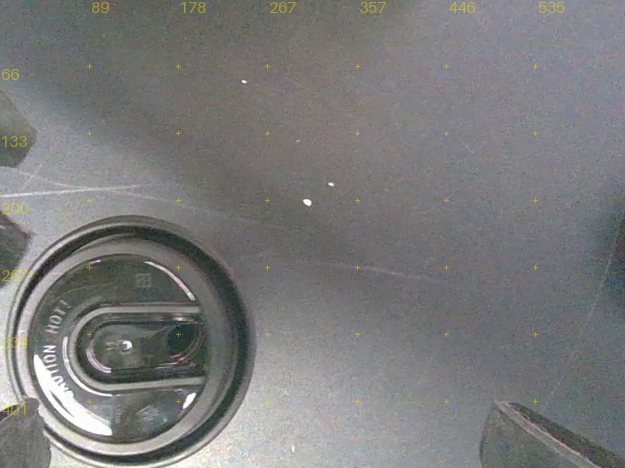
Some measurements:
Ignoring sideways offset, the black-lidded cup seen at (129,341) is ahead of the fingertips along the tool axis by 5.9cm.
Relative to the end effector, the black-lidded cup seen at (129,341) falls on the left.
